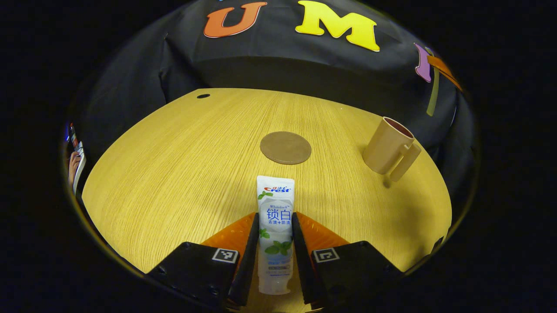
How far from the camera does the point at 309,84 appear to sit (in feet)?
1.689

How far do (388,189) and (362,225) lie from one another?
0.427 ft

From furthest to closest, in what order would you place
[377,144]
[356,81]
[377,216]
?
[356,81] → [377,144] → [377,216]

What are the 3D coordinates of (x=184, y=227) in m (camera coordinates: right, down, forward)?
(-0.124, 0.101, 0.138)

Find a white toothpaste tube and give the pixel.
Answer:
(275, 226)

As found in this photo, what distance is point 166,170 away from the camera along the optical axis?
0.657ft

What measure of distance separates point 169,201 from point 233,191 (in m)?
0.109

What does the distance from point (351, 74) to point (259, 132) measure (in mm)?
512

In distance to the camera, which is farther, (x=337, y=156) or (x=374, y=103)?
(x=374, y=103)

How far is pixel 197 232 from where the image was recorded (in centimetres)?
13.9

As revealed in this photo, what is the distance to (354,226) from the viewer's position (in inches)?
6.52

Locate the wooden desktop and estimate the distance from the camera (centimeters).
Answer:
(174,165), 21.0 centimeters

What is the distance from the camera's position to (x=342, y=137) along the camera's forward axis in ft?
1.126

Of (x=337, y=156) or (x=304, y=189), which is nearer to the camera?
(x=304, y=189)

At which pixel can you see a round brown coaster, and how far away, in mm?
(285,148), 276 mm

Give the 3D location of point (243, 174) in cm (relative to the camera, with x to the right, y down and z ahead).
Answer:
(-5.4, 2.4, 21.7)

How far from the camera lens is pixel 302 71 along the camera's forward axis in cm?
47.6

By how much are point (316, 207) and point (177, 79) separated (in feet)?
3.019

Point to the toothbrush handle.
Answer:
(433, 98)

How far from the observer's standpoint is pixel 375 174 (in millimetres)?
256

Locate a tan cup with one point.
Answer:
[389,145]

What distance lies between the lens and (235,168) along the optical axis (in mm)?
225
